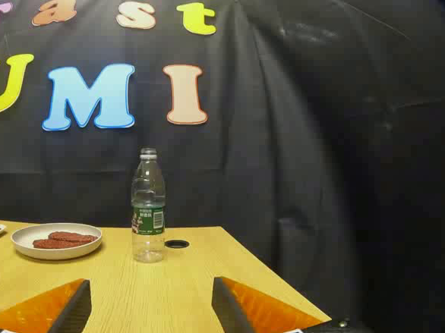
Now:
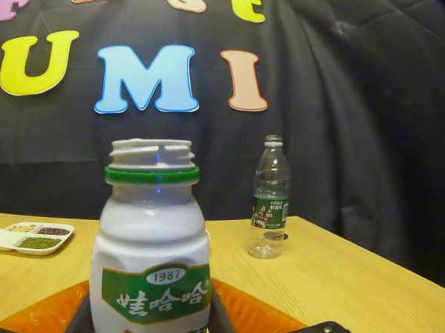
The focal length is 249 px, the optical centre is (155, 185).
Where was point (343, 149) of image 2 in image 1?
[283, 158]
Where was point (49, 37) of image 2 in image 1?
[9, 60]
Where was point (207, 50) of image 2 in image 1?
[150, 66]
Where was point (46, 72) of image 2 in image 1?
[4, 93]
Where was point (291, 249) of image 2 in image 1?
[177, 255]
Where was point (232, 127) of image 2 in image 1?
[169, 140]
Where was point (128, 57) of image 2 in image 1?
[74, 77]
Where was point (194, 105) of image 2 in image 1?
[129, 121]
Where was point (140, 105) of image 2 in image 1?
[81, 123]
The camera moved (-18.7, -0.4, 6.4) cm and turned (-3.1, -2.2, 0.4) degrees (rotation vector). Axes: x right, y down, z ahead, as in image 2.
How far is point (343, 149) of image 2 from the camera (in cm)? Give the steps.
Same point in image 1: (283, 158)
Lens distortion: too large to triangulate
Depth by eye ≈ 67.1 cm
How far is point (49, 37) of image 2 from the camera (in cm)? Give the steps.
Same point in image 1: (9, 60)
Lens distortion: too large to triangulate
Depth by eye ≈ 73.6 cm
